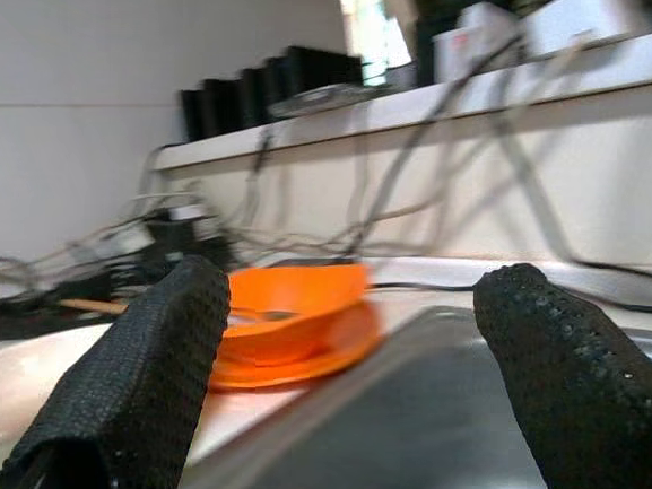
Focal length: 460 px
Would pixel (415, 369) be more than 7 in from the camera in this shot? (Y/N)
Y
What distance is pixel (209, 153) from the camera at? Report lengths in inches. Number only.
31.3
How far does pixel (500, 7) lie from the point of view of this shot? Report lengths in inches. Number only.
18.6
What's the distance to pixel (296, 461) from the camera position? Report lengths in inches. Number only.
11.9
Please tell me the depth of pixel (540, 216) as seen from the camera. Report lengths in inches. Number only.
18.3
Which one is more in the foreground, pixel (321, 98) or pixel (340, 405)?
pixel (340, 405)
